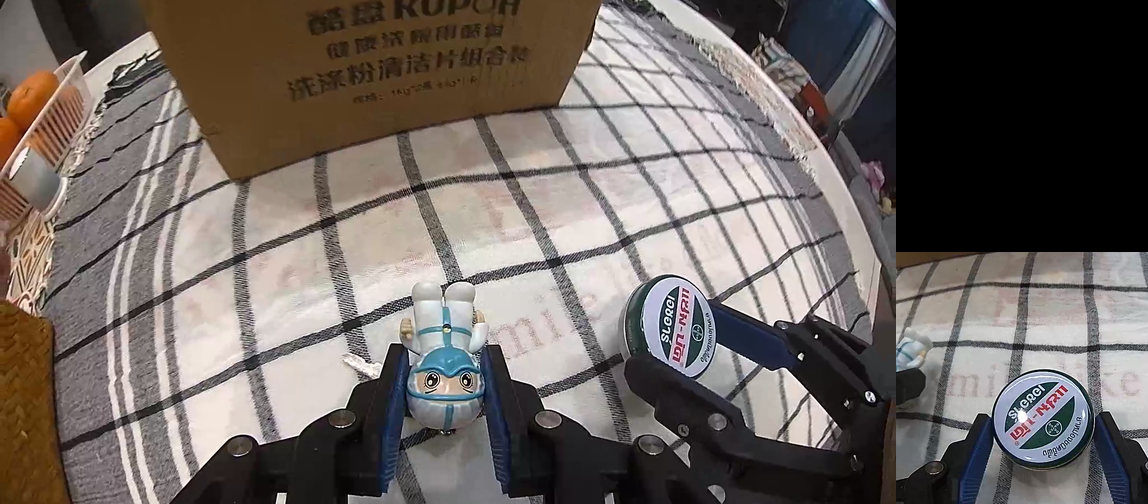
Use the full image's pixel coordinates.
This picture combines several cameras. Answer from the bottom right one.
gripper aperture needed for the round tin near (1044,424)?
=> Roughly 45 millimeters
